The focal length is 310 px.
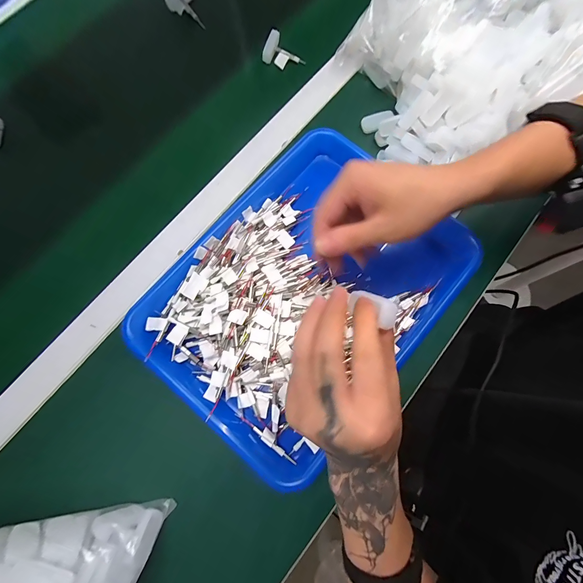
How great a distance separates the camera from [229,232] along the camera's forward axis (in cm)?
35.0

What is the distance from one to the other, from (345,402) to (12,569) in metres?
0.268

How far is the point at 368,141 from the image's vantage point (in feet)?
1.310

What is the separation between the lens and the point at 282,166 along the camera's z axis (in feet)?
1.213

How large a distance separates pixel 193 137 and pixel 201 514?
0.587m

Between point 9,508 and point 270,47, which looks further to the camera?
point 270,47

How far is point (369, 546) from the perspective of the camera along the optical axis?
23.2 cm

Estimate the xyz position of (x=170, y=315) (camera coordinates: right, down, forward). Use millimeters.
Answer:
(-127, 26, 339)

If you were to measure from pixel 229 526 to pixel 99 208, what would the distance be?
54.2 centimetres

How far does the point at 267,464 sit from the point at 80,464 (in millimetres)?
237

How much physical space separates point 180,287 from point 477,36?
1.382 feet

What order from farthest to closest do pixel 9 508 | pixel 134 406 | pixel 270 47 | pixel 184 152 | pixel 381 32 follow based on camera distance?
1. pixel 184 152
2. pixel 134 406
3. pixel 270 47
4. pixel 381 32
5. pixel 9 508

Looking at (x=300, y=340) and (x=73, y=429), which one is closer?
(x=300, y=340)

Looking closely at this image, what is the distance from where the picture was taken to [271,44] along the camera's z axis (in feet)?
1.389

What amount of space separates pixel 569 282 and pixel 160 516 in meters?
1.094

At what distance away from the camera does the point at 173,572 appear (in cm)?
31.7

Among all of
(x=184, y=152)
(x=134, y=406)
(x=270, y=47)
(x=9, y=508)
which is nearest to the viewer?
(x=9, y=508)

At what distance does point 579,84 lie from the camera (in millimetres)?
305

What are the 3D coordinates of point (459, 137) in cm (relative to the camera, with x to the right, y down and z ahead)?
(18.9, -17.1, 33.5)

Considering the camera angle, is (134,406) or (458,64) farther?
(134,406)

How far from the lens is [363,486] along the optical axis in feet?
0.726

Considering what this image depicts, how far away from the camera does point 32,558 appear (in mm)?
241

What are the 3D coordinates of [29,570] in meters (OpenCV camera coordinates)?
(-0.186, 0.201, 0.232)
